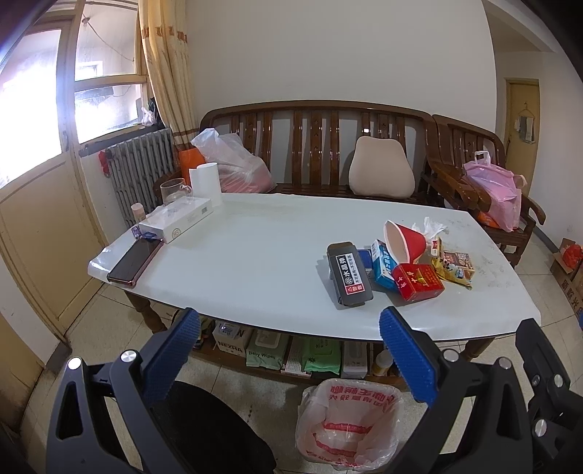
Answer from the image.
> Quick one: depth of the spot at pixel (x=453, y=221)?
20.4 inches.
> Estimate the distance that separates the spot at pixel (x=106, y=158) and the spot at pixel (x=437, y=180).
74.1 inches.
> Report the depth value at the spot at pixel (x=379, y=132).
49.7 inches.
